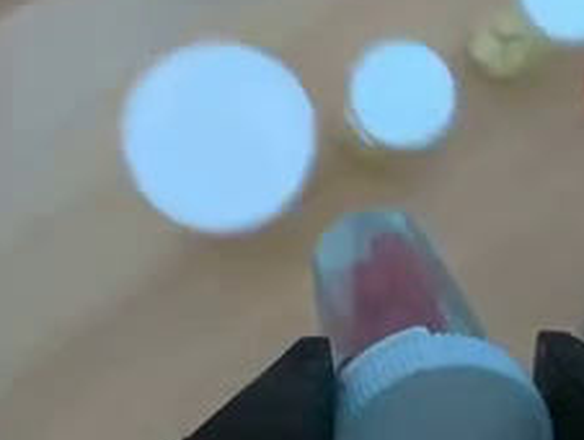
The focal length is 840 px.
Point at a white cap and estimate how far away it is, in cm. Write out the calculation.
Pixel: (220, 115)
Edges: (218, 42), (218, 234)
Size in the image = 234 - 42 = 192 px
Real size ≈ 4.4 cm
Depth = focal length * real size / size in the image = 840 * 4.4 / 192 = 19.3 cm
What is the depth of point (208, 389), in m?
0.27
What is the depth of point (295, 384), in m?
0.09
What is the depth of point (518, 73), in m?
0.28
